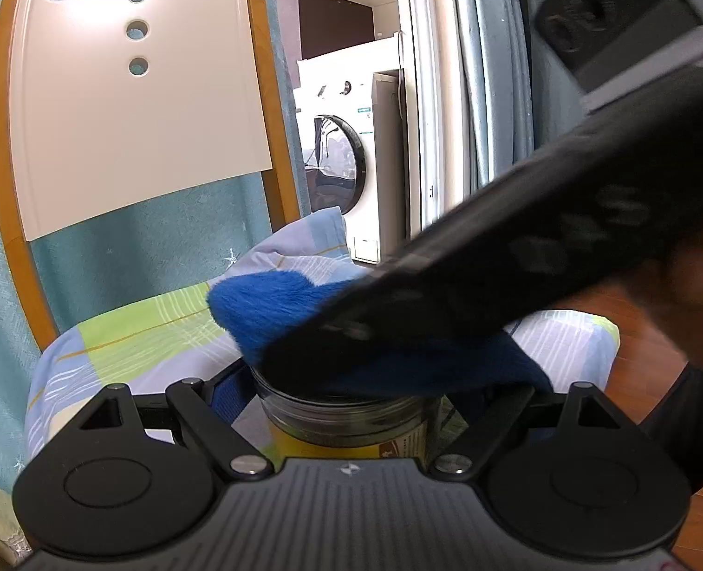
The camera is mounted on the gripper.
the surface at <164, 420> vs the surface at <206, 317> nearer camera:
The surface at <164, 420>.
the surface at <389, 99> to the surface at <184, 159> straight line:
119 centimeters.
lens-to-surface at <389, 99> distance:
130 centimeters.
the surface at <258, 140> to the surface at <254, 334> straight line:
38 centimeters.
range to the surface at <436, 100>:
119 centimeters.
